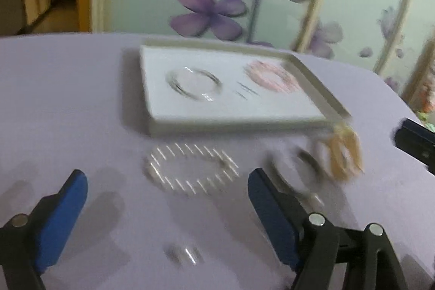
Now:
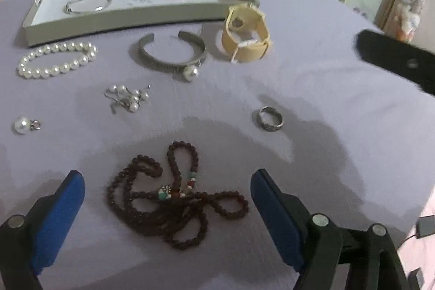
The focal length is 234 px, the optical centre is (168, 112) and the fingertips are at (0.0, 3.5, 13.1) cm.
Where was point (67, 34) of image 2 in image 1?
[193, 130]
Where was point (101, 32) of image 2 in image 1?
[227, 134]
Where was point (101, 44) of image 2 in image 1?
[232, 153]
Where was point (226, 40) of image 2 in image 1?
[334, 164]
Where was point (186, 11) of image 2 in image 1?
[300, 125]
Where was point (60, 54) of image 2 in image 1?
[194, 159]
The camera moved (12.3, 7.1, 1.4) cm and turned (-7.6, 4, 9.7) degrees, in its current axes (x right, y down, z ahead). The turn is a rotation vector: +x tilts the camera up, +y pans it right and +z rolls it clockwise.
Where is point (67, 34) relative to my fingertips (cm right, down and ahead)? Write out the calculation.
In image 1: (193, 130)
Lens distortion: too large to triangulate
Estimated depth ≈ 22.9 cm
Right of the camera ≈ -11.0 cm
Down from the camera ≈ -8.5 cm
From the fingertips = (right, down, depth) − fingertips = (-11.0, -8.5, 22.9) − (0.0, 3.5, 13.1) = (-11.0, -12.0, 9.8) cm
Between the fingers? no
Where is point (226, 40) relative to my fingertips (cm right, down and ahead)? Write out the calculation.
In image 1: (334, 164)
Lens distortion: too large to triangulate
Estimated depth ≈ 21.7 cm
Right of the camera ≈ 5.7 cm
Down from the camera ≈ -7.1 cm
From the fingertips = (right, down, depth) − fingertips = (5.7, -7.1, 21.7) − (0.0, 3.5, 13.1) = (5.7, -10.6, 8.6) cm
Between the fingers? no
